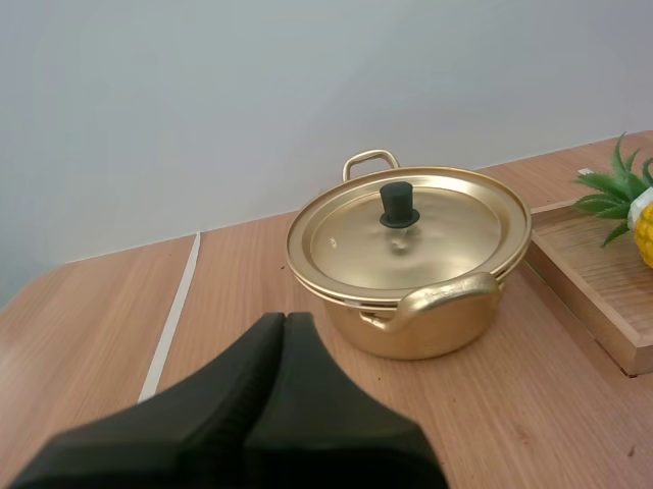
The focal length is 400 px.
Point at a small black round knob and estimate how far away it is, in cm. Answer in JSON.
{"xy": [400, 214], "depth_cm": 27.6}
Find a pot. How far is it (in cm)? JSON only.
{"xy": [409, 252], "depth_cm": 25.6}
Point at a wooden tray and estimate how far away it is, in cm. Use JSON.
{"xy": [604, 284], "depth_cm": 28.5}
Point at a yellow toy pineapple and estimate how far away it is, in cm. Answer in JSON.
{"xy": [624, 199], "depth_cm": 29.3}
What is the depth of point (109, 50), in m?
0.390
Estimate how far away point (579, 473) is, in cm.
19.8
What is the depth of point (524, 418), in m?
0.226
